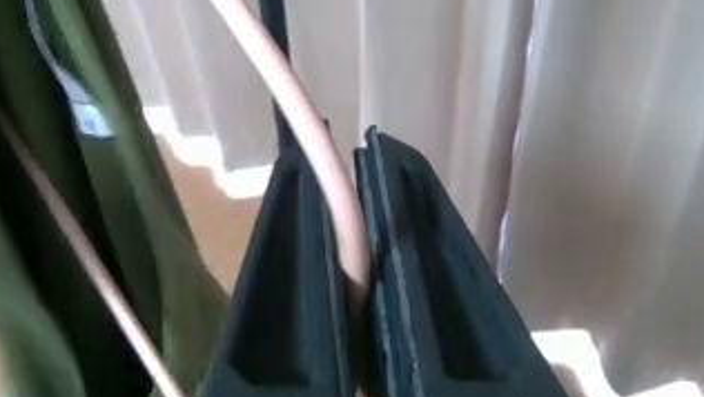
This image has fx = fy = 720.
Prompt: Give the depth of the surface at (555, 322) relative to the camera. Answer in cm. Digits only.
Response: 110.5

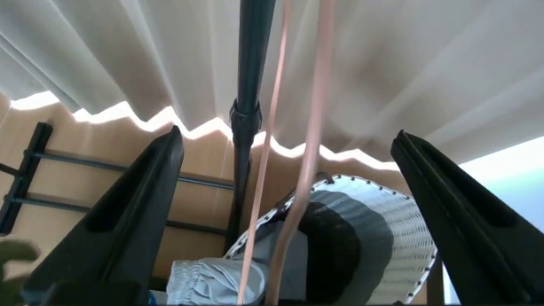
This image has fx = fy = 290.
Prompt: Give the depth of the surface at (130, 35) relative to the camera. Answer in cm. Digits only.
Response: 61.7

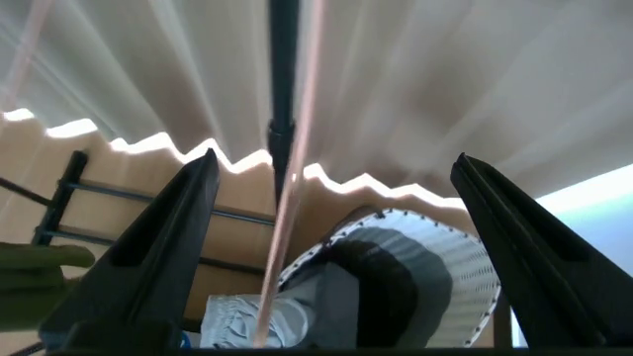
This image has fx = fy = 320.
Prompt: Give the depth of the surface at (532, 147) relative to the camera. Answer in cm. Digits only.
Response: 80.3

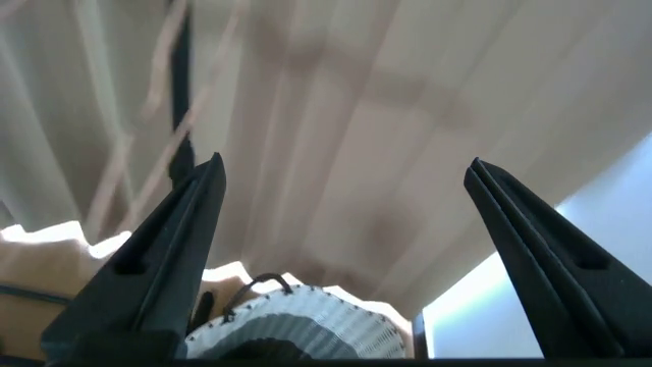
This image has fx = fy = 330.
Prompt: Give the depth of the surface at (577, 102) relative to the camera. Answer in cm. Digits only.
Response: 62.8

